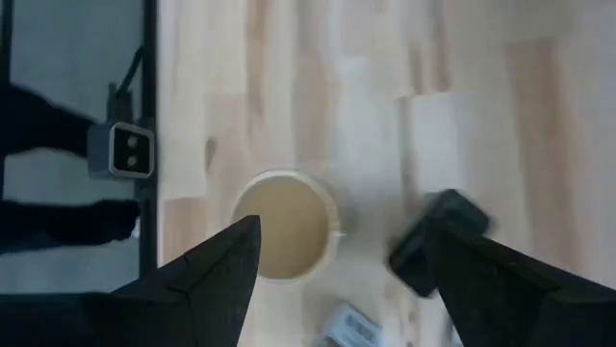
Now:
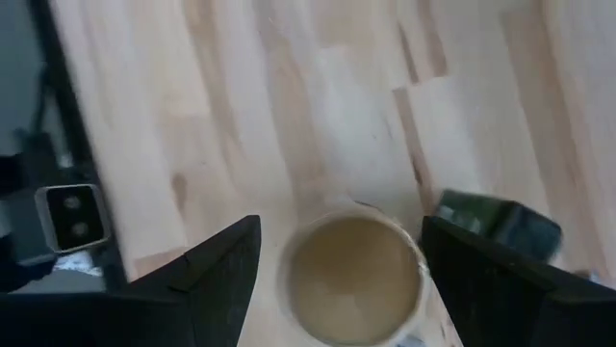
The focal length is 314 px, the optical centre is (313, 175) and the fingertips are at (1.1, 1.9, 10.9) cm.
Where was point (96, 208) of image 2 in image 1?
[148, 151]
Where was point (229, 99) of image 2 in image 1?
[262, 89]
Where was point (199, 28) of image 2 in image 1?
[254, 30]
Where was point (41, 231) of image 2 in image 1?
[107, 154]
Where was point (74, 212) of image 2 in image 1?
[132, 149]
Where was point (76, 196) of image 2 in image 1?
[136, 138]
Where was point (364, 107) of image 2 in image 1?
[369, 109]
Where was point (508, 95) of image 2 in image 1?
[504, 116]
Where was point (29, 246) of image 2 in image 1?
[97, 164]
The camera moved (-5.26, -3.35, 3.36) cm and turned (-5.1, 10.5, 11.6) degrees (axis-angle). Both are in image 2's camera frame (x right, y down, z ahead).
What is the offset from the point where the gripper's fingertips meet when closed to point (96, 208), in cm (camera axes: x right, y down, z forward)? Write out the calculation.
In image 1: (148, 151)
Lens distortion: small
With the camera's turn undone = (148, 151) rotated by (5.1, -10.5, -11.6) degrees = (60, 163)
Shift in y = 163 - 208 = -45 px
Pixels from centre = 163 - 175 = -12 px
Depth = (focal length · move down - pixels from centre · move ahead) / shift = (314 · (-3.35) - (-12) · 3.36) / (-45) = (-1051.9 - (-40.32)) / (-45) = -1011.58 / (-45) = 22.5 cm
Right of the camera ≈ -15.8 cm
Down from the camera ≈ 2.4 cm
From the fingertips = (right, down, depth) - fingertips = (-15.8, 2.4, 22.5) - (1.1, 1.9, 10.9) = (-16.9, 0.5, 11.6) cm
Would closing now pinch that exact spot? no
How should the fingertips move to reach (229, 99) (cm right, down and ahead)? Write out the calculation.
In image 1: (262, 89)
Lens distortion: small
With the camera's turn undone = (262, 89) rotated by (5.1, -10.5, -11.6) degrees = (177, 72)
Shift in x = 177 - 229 = -52 px
Pixels from centre = 177 - 313 = -136 px
Depth = (focal length · move right - pixels from centre · move ahead) / shift = (314 · (-5.26) - (-136) · 3.36) / (-52) = (-1651.64 - (-456.96)) / (-52) = -1194.68 / (-52) = 23.0 cm
Right of the camera = (x - centre x) · depth / focal length = (229 - 313) · 23.0 / 314 = -6.2 cm
Down from the camera = (y - centre y) · depth / focal length = (99 - 175) · 23.0 / 314 = -5.6 cm
From the fingertips = (right, down, depth) - fingertips = (-6.2, -5.6, 23.0) - (1.1, 1.9, 10.9) = (-7.3, -7.5, 12.1) cm
Would closing now pinch that exact spot? no
